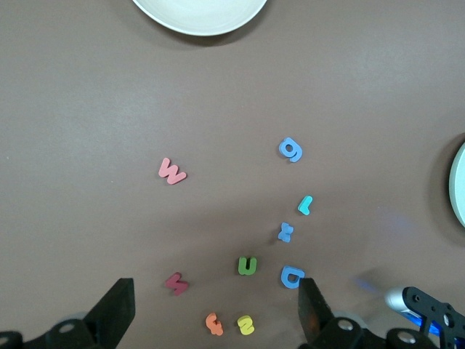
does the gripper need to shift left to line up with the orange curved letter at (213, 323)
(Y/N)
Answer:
Y
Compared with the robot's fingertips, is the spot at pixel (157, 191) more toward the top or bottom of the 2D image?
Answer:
The spot at pixel (157, 191) is nearer the top of the 2D image than the robot's fingertips.
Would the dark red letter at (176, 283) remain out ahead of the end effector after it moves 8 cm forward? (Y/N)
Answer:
Y
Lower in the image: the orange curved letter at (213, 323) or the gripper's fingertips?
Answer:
In the image, the orange curved letter at (213, 323) appears lower than the gripper's fingertips.
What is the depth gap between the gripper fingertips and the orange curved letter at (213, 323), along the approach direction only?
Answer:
0.209 m ahead.
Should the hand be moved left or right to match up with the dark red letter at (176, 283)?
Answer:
I'd say left.
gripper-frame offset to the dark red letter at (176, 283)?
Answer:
The gripper should go 0.067 m left, 0.096 m down and 0.201 m forward.
